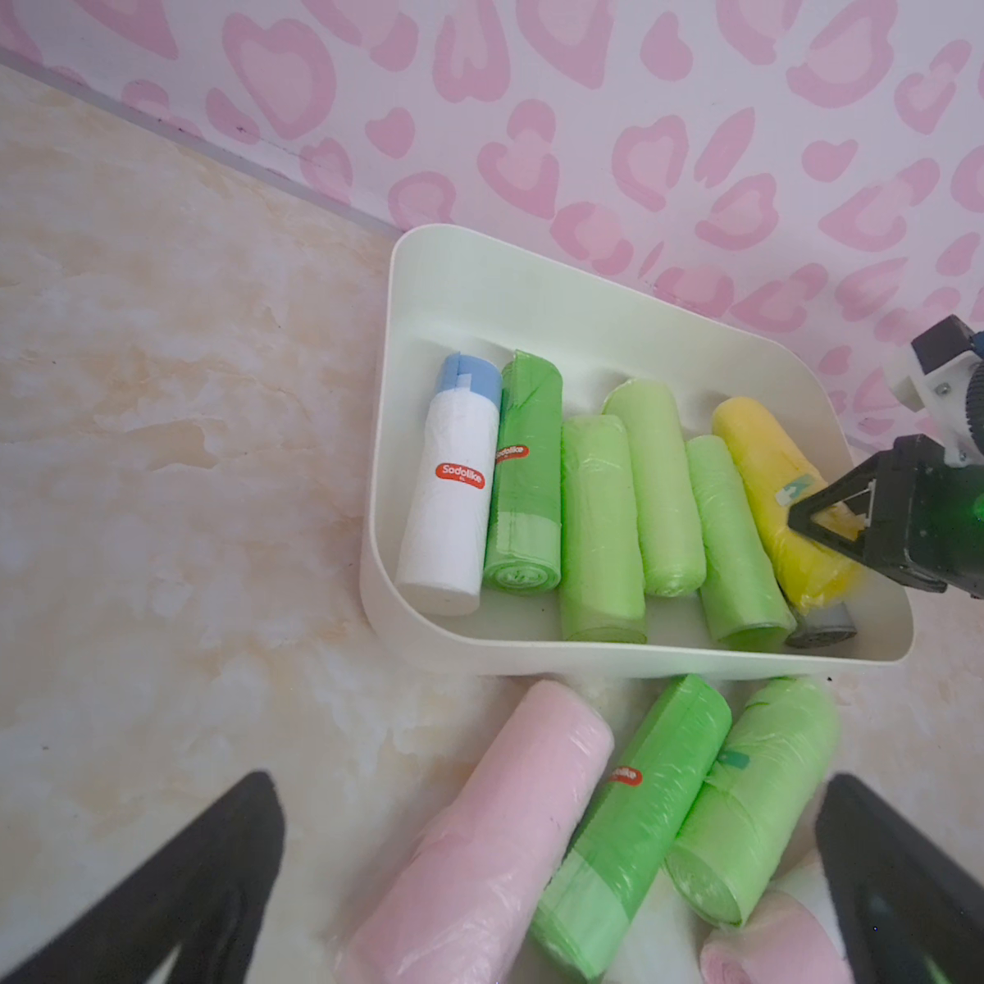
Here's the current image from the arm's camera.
1. If the arm adds an item to the left end of the row formed by the pale green roll seen at (640, 401) and the pink roll seen at (443, 931), which one does it go next to, the pale green roll seen at (640, 401) or the pink roll seen at (443, 931)?
the pink roll
2. If the pink roll seen at (443, 931) stays put and the pale green roll seen at (640, 401) is nudged so they separate, which way is the pale green roll seen at (640, 401) nudged, right or left, as the camera sees it?
right
